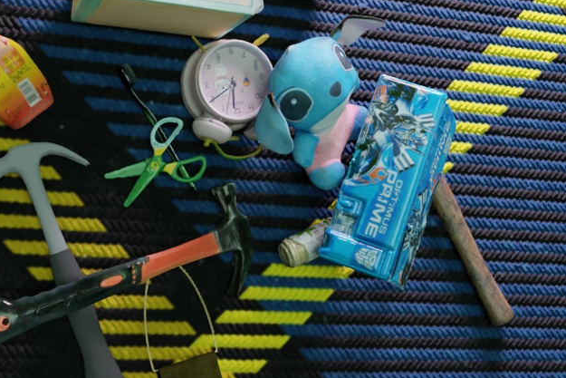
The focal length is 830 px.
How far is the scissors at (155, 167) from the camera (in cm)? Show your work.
Opposite edges: (104, 176), (183, 123)
Physical span across the view ≈ 11.6 cm
Span in pixels = √((183 − 104)² + (176 − 123)²) = 95 px
Depth = focal length × physical span / span in pixels = 830 × 11.6 / 95 = 101.3 cm
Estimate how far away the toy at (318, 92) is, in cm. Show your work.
Opposite edges: (375, 17), (320, 189)
Physical span across the view ≈ 22.4 cm
Span in pixels = √((375 − 320)² + (189 − 17)²) = 181 px
Depth = focal length × physical span / span in pixels = 830 × 22.4 / 181 = 102.7 cm
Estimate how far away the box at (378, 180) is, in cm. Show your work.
Opposite edges: (421, 86), (360, 272)
Physical span across the view ≈ 25.0 cm
Span in pixels = √((421 − 360)² + (272 − 86)²) = 196 px
Depth = focal length × physical span / span in pixels = 830 × 25.0 / 196 = 105.9 cm
